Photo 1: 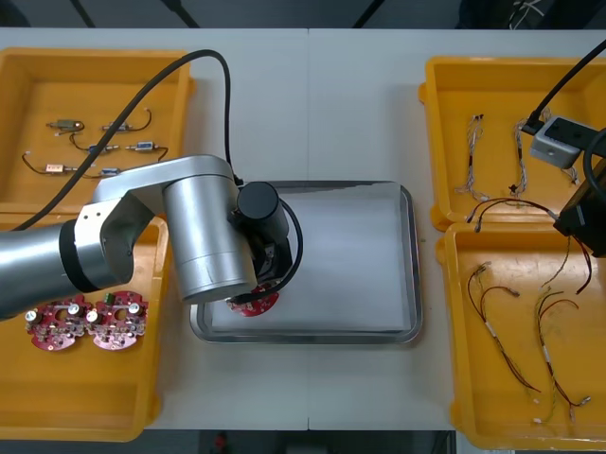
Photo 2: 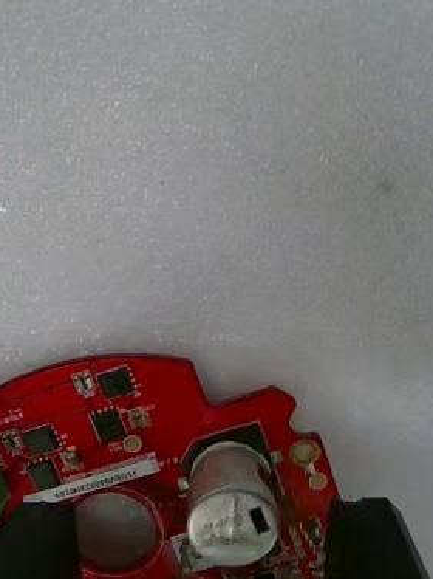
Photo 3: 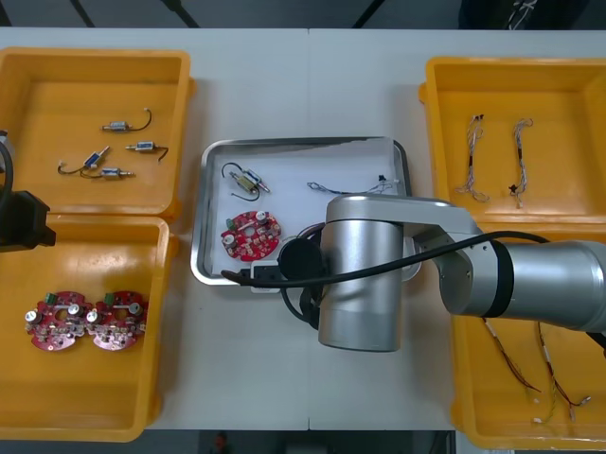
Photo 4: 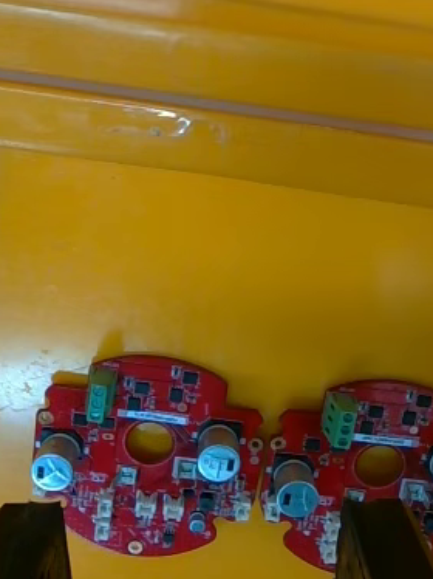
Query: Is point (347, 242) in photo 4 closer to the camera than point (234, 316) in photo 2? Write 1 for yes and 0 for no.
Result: 0
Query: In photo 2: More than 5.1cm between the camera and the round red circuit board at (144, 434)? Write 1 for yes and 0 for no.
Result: 1
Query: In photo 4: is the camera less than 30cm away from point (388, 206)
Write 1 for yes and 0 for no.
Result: 1
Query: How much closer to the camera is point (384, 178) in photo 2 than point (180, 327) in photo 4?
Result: 12.3cm
